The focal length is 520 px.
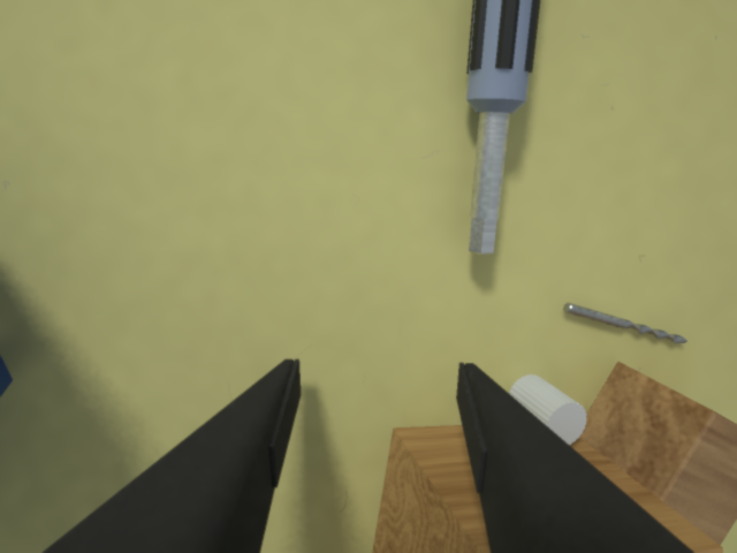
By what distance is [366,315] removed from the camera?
14.9 centimetres

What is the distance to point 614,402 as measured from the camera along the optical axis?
179 millimetres

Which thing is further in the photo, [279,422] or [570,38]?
[570,38]

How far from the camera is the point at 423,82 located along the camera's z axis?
138 mm

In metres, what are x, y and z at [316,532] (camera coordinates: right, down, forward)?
(-0.016, 0.080, 0.162)

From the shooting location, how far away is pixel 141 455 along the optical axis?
13.8 centimetres

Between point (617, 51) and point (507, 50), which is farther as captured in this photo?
point (617, 51)

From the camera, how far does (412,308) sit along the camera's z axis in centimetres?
15.3

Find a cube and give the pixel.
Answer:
[668, 447]

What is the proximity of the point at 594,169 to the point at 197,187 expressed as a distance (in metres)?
0.12

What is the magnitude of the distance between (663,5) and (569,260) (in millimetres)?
81

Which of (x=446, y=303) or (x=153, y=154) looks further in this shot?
(x=446, y=303)

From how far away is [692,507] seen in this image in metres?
0.16

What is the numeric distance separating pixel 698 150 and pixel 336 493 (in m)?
0.16

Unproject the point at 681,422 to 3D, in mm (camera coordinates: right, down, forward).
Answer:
(95, 44, 157)

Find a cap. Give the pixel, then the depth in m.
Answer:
(551, 407), 0.156 m

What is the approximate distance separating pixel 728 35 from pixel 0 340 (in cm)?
22.6

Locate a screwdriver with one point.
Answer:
(496,98)

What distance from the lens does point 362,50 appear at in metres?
0.13

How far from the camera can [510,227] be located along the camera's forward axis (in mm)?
157
